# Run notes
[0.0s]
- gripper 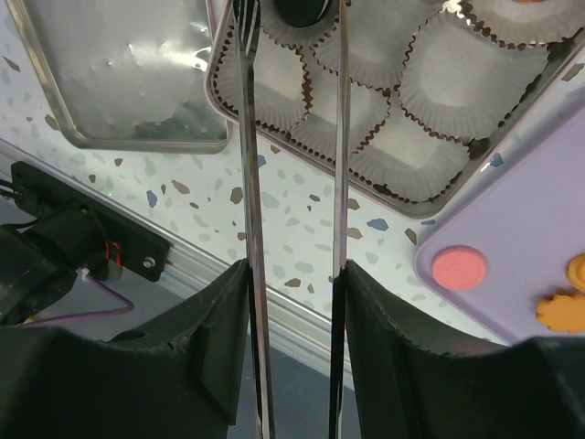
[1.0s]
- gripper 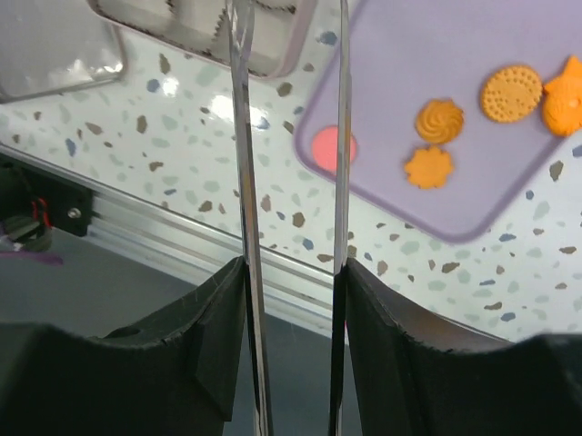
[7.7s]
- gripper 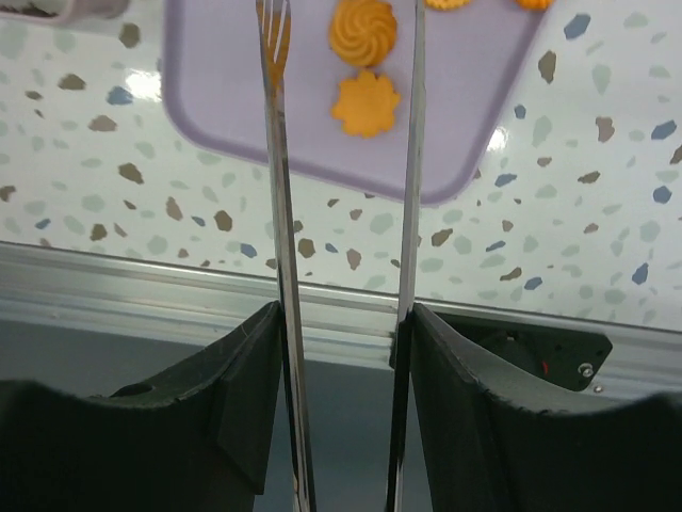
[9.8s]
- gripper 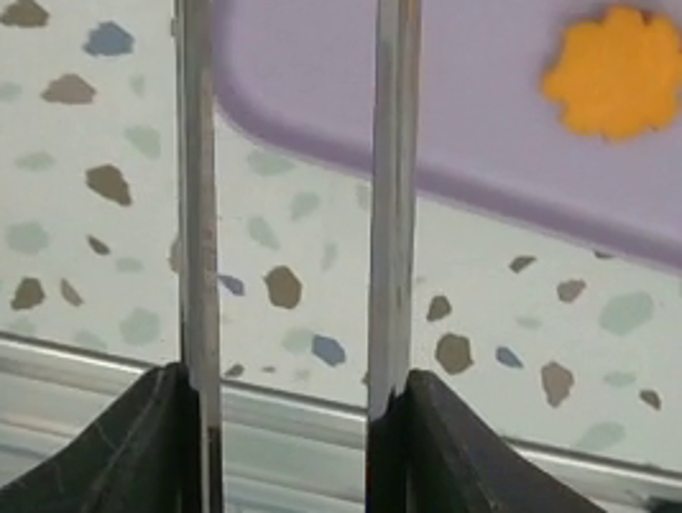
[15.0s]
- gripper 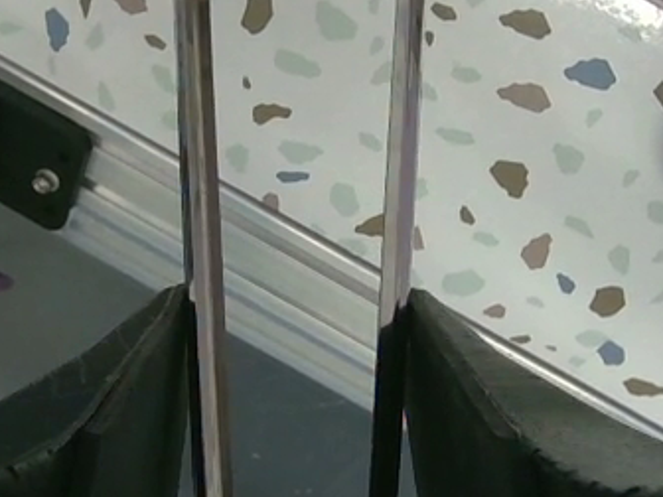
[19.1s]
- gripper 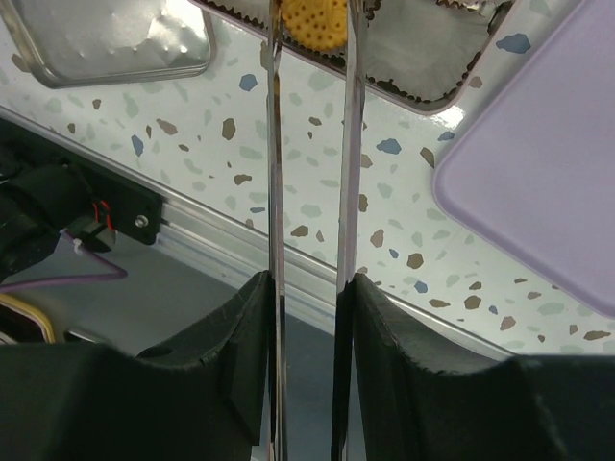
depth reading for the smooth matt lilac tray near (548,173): 269 millimetres
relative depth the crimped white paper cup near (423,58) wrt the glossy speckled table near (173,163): -118 millimetres
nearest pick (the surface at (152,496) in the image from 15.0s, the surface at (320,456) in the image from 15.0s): The surface at (152,496) in the image from 15.0s
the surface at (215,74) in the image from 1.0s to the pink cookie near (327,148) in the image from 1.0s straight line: 135 millimetres
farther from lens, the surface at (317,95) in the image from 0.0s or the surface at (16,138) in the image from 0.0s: The surface at (16,138) in the image from 0.0s
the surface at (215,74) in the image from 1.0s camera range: 357 millimetres
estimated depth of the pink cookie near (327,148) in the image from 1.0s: 361 millimetres
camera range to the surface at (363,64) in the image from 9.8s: 340 millimetres
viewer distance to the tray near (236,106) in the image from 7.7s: 289 millimetres
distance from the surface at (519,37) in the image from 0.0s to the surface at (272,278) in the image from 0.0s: 298 millimetres
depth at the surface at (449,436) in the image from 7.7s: 89 millimetres
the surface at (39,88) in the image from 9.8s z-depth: 368 millimetres
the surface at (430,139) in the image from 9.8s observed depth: 348 millimetres
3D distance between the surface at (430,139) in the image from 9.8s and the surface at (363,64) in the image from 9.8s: 34 millimetres
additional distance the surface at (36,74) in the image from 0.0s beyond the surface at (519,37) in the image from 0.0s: 136 millimetres
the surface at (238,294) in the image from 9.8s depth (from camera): 397 millimetres
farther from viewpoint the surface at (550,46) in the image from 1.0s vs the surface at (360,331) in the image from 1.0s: The surface at (550,46) in the image from 1.0s
